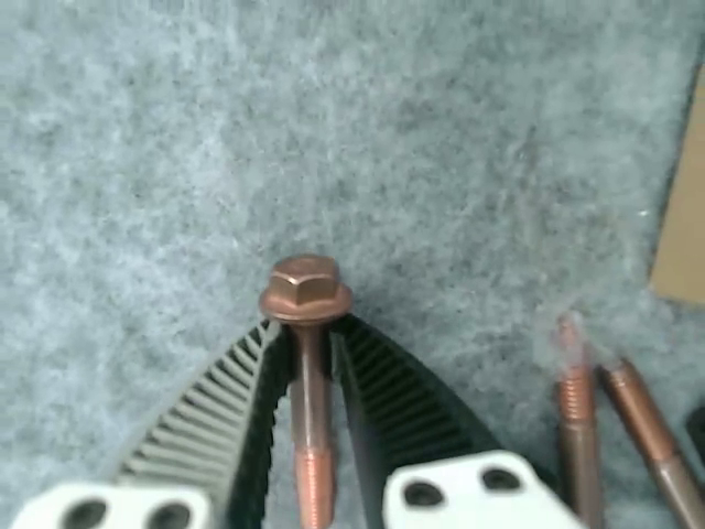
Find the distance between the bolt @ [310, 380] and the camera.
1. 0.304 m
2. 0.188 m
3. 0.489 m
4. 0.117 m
4
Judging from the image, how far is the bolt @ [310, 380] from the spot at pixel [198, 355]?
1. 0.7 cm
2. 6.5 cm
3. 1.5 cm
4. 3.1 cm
4
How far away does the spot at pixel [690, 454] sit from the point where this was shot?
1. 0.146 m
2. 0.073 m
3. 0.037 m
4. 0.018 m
1
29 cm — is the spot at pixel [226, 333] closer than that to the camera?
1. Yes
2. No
1
